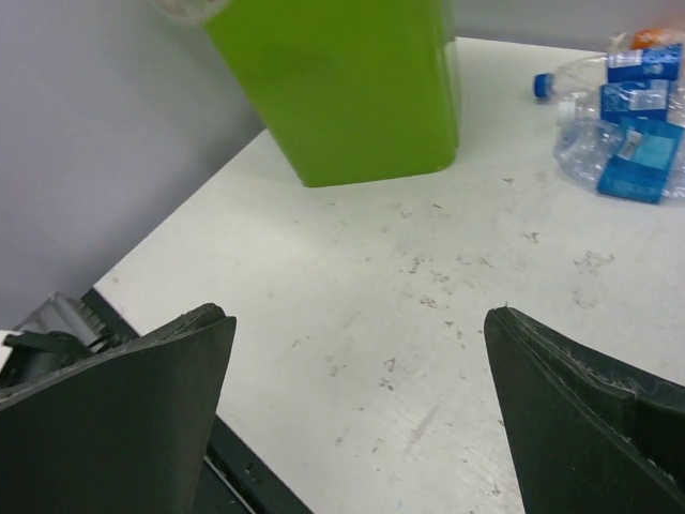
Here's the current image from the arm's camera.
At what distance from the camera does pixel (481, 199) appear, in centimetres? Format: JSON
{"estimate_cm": 55.7}
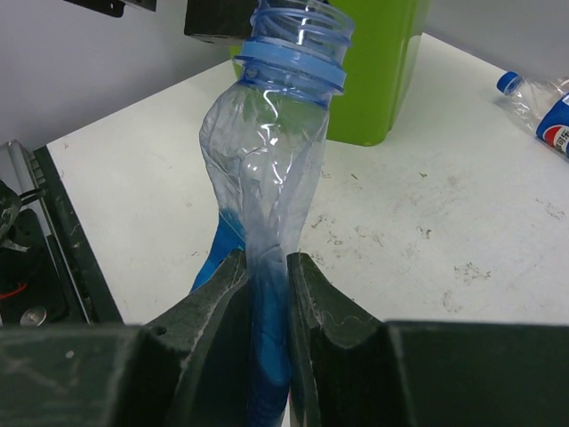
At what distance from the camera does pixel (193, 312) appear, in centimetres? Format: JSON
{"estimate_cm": 8.6}
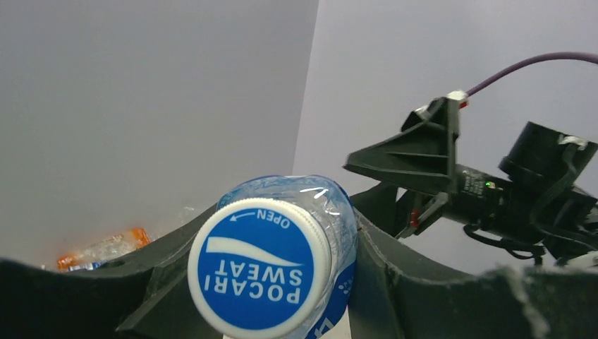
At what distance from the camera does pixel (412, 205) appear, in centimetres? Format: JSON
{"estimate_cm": 29.6}
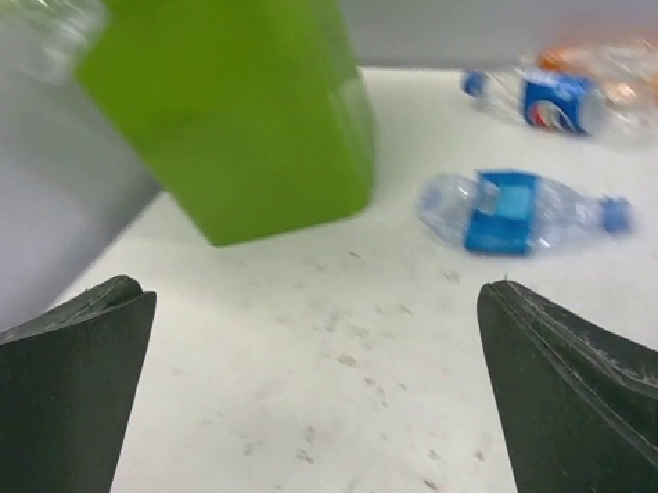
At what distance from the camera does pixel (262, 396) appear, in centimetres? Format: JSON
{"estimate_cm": 59.9}
